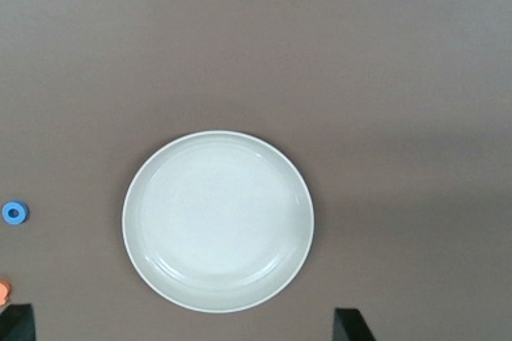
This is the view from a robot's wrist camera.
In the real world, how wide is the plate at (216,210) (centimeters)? approximately 19.9 centimeters
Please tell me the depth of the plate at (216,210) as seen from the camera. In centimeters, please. approximately 54.2 centimeters
